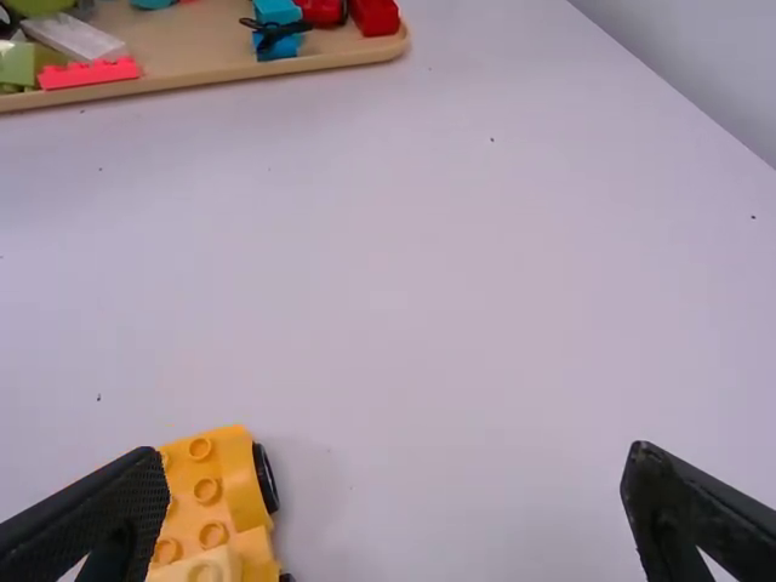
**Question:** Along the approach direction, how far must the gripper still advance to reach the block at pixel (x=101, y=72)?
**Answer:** Estimated 30.6 cm.

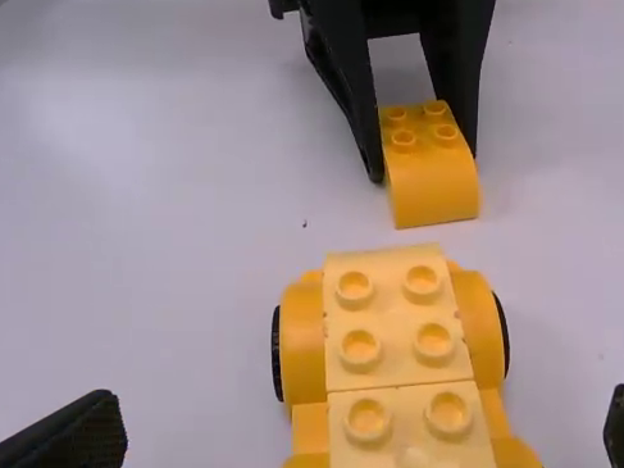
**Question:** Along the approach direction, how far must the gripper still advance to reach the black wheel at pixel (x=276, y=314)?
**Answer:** Estimated 3.9 cm.

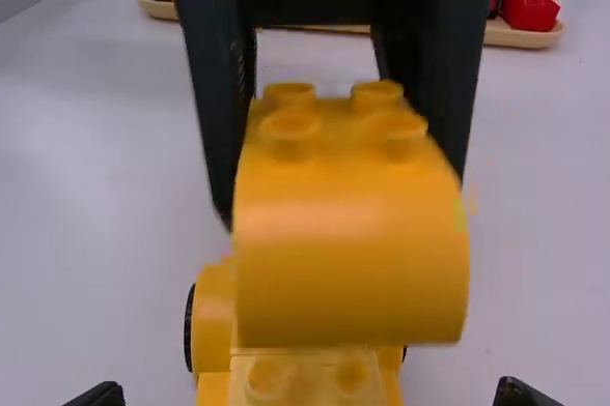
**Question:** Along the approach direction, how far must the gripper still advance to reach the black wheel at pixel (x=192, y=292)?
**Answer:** Estimated 2.6 cm.

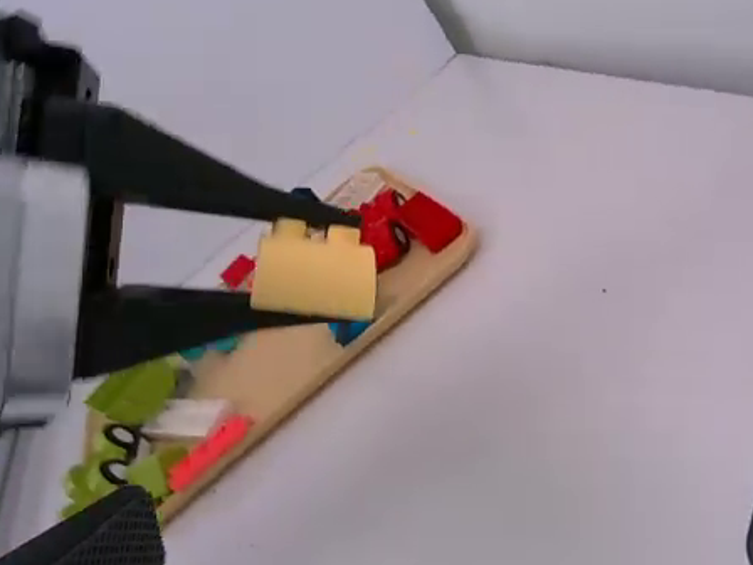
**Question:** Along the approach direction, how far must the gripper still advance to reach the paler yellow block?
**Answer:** Estimated 8.7 cm.

